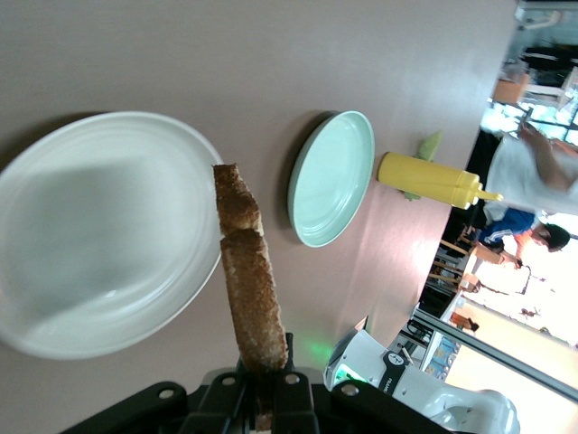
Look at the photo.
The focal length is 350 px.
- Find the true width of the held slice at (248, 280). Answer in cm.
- The held slice at (248, 280): about 1.6 cm.
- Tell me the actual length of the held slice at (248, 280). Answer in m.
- 0.086 m, roughly.
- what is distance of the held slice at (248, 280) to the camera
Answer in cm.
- That's 11.9 cm.
